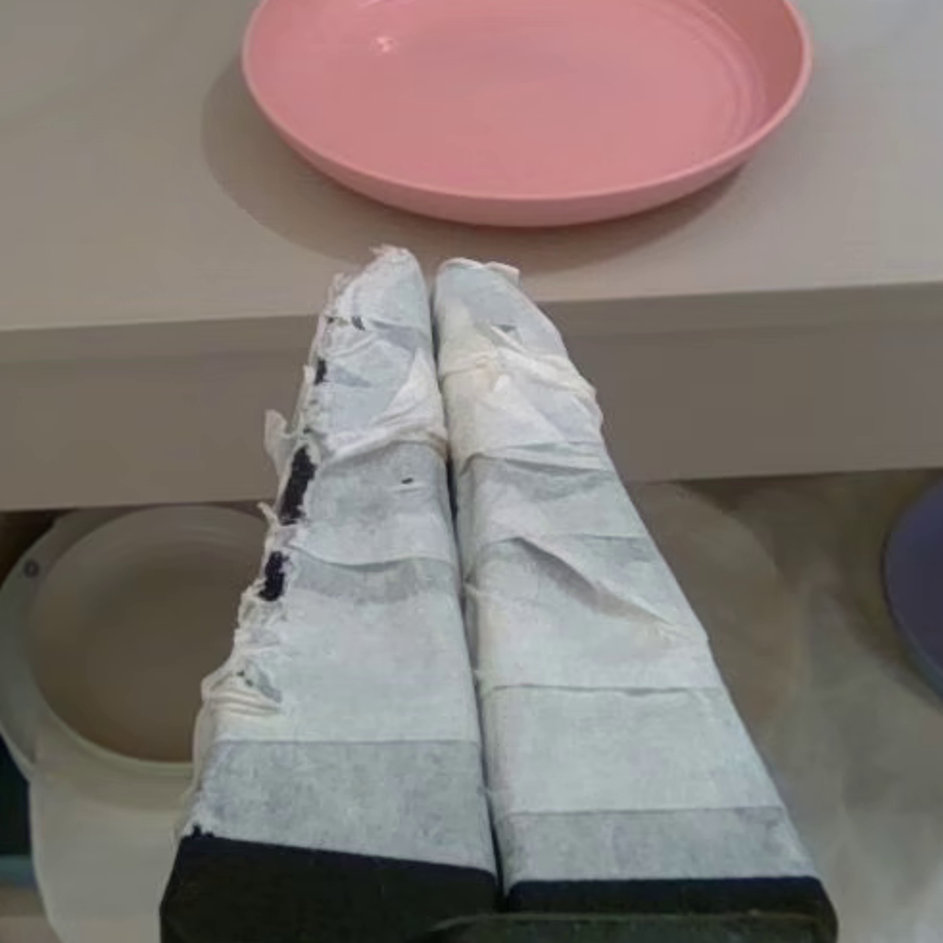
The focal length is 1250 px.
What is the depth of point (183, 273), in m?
0.409
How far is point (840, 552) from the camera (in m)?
0.800
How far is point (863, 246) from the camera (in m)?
0.398
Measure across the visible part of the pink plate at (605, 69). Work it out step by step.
Physical span ≈ 19.5 cm
Endpoints: (242, 69), (811, 69)
Span in pixels = 811 - 242 = 569 px
